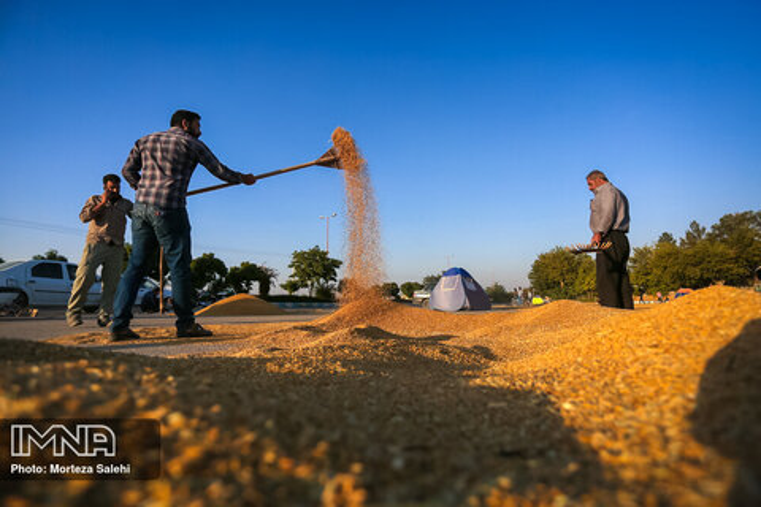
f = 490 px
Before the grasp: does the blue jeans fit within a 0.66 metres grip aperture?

Yes

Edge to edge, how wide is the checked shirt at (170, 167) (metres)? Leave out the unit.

0.60

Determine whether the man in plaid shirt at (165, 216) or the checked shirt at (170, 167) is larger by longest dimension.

man in plaid shirt

